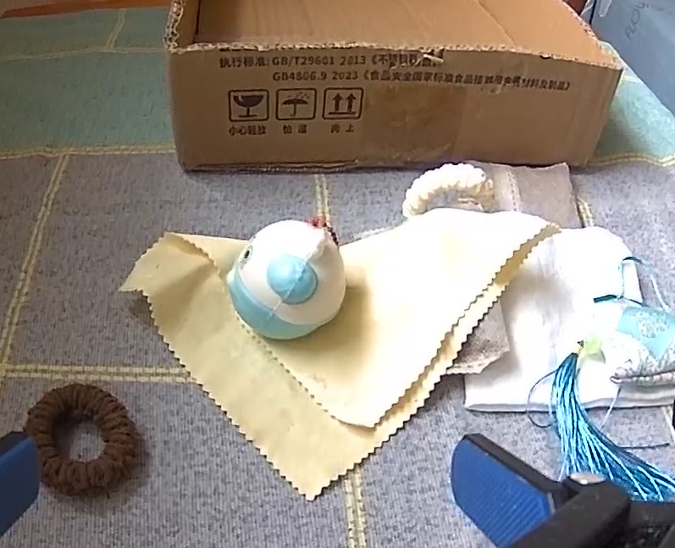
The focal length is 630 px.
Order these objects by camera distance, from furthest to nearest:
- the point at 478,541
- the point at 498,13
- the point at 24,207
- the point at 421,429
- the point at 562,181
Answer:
1. the point at 498,13
2. the point at 562,181
3. the point at 24,207
4. the point at 421,429
5. the point at 478,541

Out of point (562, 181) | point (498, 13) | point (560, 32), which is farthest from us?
point (498, 13)

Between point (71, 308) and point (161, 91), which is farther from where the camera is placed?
point (161, 91)

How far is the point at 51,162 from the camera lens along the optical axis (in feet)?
1.09

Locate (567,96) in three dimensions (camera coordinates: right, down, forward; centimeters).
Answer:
(13.1, -9.8, 32.8)

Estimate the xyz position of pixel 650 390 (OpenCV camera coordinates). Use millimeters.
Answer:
(143, 50, 258)

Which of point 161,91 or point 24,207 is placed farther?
point 161,91

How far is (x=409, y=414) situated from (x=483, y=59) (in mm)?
180

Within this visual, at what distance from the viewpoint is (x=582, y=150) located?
35.8cm

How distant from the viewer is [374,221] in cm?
32.3

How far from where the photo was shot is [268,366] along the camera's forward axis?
0.838 feet

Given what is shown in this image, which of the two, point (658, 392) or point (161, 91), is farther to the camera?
point (161, 91)

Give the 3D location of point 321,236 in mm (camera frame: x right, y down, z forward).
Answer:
(-6, -14, 238)

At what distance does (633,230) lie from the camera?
34.5cm

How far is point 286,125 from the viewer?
32.0 centimetres

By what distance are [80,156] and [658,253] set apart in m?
0.34

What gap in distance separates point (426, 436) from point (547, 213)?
14.4cm

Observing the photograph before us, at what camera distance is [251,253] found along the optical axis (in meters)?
0.24

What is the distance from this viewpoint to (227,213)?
1.037ft

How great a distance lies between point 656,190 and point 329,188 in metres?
0.21

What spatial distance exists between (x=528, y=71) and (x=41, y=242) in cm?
26.7

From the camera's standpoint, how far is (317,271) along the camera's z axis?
23.7 centimetres

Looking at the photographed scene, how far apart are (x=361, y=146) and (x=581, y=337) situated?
153mm
